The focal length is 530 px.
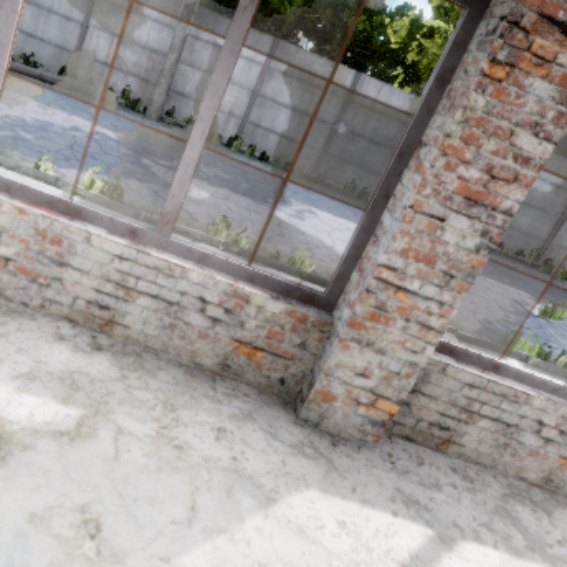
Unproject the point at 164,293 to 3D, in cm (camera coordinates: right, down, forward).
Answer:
(-81, 5, 354)

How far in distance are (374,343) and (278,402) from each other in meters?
0.84

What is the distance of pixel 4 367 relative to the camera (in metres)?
2.99

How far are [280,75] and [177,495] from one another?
15.9 meters

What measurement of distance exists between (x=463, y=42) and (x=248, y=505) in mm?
2875

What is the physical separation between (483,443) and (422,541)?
113 cm

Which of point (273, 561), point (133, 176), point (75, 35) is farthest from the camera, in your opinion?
point (75, 35)

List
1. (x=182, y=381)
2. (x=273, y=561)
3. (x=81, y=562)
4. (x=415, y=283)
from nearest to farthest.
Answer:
(x=81, y=562)
(x=273, y=561)
(x=415, y=283)
(x=182, y=381)

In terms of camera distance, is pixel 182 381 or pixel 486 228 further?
pixel 182 381

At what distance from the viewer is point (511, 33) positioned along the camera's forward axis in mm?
2775

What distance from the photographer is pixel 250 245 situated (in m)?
9.84

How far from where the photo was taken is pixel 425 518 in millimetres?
3541

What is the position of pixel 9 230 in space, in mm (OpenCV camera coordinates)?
(-1795, -354, 3275)

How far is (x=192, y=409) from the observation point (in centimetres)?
342

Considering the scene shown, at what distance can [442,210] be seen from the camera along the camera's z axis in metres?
3.19

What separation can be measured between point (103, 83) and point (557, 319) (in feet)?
48.9

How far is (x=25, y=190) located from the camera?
3280mm

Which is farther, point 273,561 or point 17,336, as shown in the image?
point 17,336

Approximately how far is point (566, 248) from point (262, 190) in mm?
12284

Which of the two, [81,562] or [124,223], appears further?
[124,223]

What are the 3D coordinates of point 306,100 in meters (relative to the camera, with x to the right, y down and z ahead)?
(0.72, -6.15, 17.00)

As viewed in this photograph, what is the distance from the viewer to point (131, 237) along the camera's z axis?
347 centimetres

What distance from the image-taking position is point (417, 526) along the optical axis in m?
3.44
